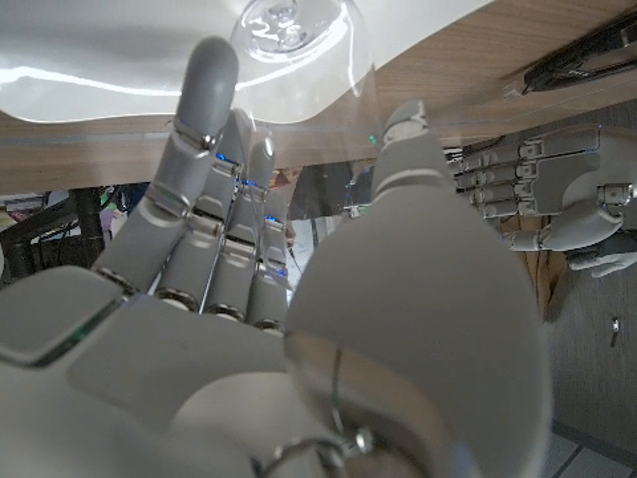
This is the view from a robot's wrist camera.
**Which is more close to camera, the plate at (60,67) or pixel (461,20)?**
the plate at (60,67)

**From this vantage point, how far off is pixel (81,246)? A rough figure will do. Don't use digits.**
six hundred ninety millimetres

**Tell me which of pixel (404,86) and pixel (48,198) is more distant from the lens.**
pixel (48,198)

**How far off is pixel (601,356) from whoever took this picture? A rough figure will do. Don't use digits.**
one thousand seven hundred thirteen millimetres

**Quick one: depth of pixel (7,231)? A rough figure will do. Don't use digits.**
five hundred twenty-nine millimetres

